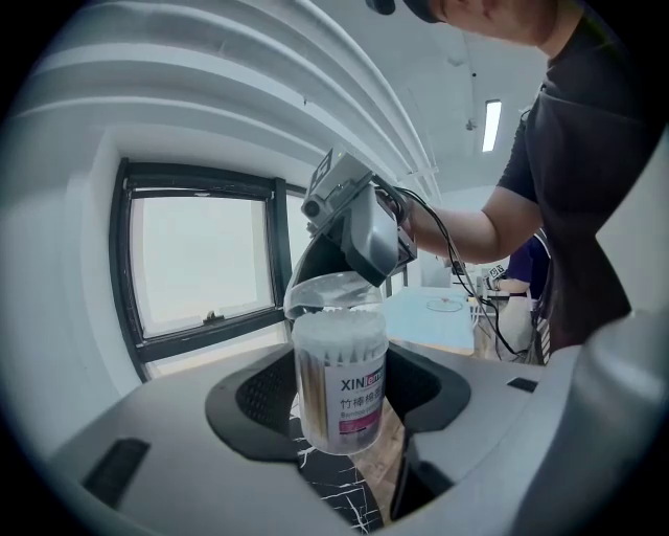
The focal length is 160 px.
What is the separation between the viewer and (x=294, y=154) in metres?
0.730

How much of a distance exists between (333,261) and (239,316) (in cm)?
89.3

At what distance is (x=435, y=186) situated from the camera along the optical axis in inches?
64.84

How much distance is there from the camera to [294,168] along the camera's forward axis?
820 millimetres

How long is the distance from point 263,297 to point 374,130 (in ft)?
4.105

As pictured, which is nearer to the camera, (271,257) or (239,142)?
(239,142)

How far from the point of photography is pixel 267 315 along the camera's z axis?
0.888 meters

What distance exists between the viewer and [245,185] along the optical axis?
0.778 m

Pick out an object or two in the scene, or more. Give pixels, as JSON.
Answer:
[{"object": "clear round plastic lid", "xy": [328, 293]}]

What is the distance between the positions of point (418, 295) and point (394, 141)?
1.416m

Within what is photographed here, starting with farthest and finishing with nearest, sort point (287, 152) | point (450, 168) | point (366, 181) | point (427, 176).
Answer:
point (450, 168) > point (427, 176) > point (287, 152) > point (366, 181)

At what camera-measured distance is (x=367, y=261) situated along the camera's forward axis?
0.226 ft

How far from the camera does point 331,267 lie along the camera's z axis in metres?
0.151

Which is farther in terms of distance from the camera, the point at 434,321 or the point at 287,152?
the point at 434,321

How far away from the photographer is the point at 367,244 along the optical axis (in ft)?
0.236

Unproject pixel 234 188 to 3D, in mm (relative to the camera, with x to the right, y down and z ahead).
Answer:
(-556, -432, 735)

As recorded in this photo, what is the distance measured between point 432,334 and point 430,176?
4.959 ft

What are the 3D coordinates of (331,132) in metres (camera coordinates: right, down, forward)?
(-0.021, -0.839, 0.809)
